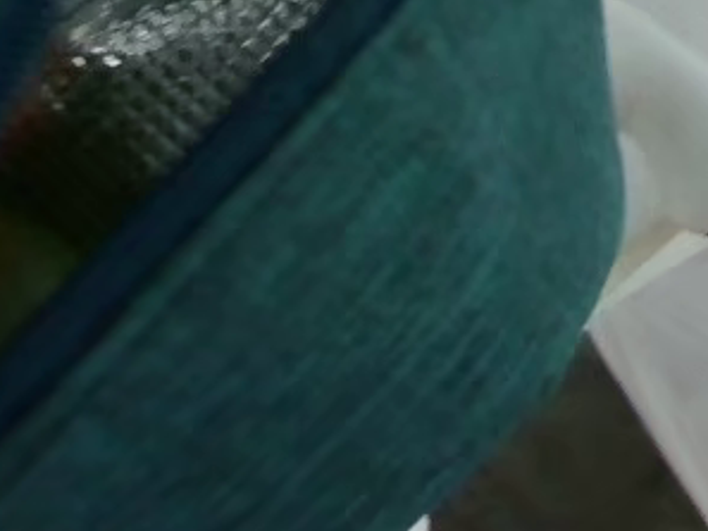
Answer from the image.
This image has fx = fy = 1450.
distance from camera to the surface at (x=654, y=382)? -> I'd estimate 104.2 centimeters.
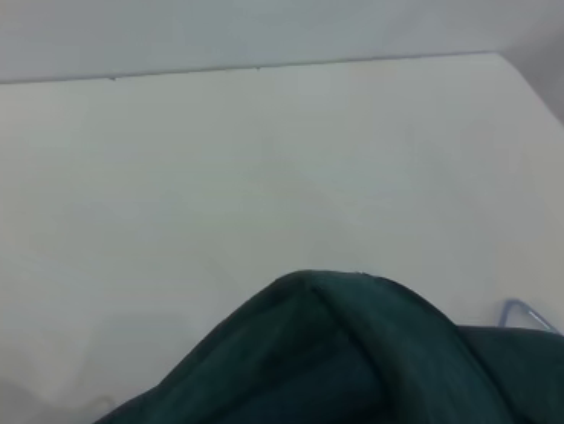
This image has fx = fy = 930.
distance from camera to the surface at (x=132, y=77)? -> I'd estimate 52.4 centimeters.
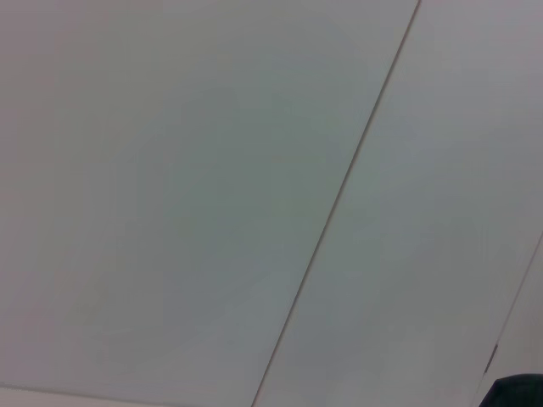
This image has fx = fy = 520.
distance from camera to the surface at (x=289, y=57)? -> I'd estimate 47.5 centimeters.
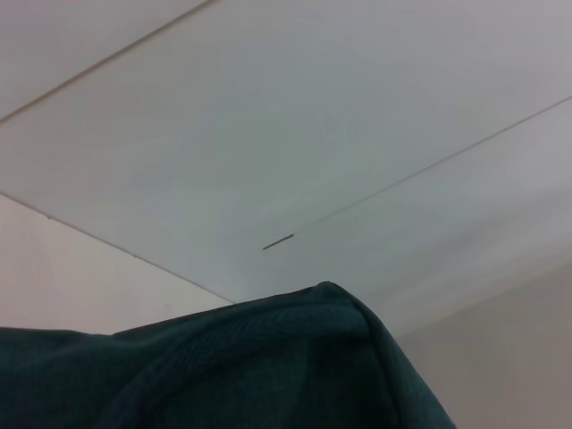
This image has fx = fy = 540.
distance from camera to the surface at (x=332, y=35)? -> I'd estimate 38.7 centimeters.
